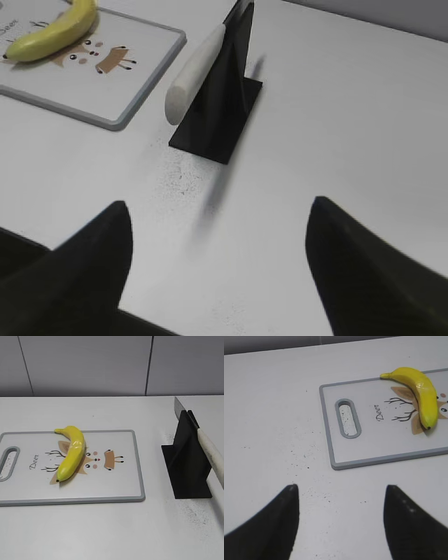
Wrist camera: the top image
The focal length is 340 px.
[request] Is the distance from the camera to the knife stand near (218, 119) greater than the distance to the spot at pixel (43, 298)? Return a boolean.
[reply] true
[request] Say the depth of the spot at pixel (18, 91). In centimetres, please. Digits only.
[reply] 45
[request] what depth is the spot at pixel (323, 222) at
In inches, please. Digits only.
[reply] 4
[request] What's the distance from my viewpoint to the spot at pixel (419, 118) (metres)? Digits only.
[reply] 0.47
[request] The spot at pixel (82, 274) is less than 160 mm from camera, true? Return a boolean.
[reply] true
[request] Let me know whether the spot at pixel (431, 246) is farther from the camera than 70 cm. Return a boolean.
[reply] false
